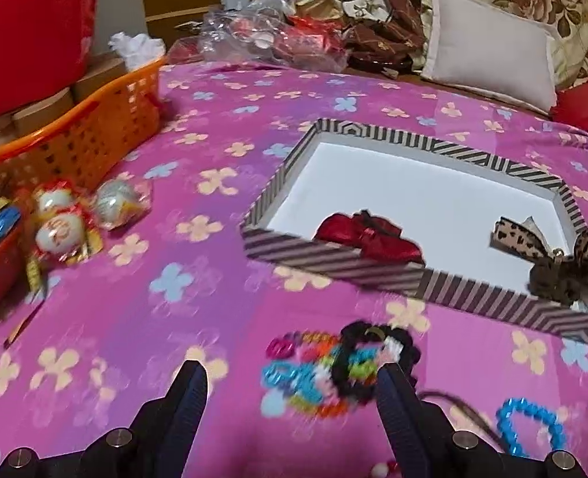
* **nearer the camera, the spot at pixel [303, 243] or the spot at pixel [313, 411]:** The spot at pixel [313, 411]
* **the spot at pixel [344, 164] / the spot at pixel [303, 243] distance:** 18 cm
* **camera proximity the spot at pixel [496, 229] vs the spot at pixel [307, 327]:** The spot at pixel [307, 327]
